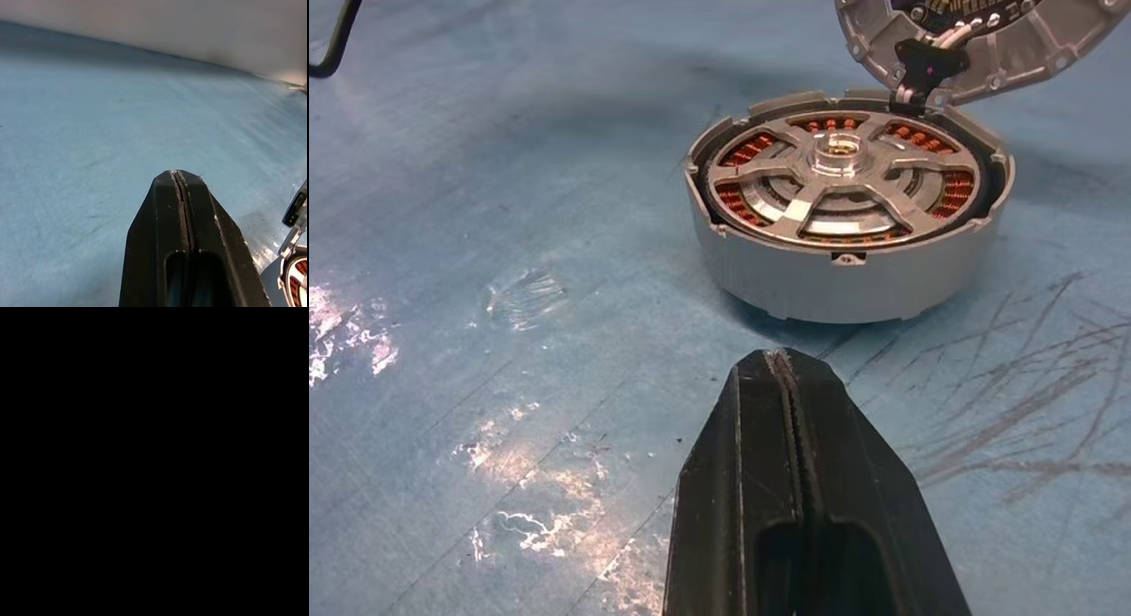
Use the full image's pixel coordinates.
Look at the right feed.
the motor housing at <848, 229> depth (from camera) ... 14 cm
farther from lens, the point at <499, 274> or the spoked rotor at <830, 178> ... the point at <499, 274>
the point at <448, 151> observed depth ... 26 cm
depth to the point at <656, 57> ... 32 cm
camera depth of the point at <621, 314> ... 17 cm
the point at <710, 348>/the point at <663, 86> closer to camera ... the point at <710, 348>
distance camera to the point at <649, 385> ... 15 cm
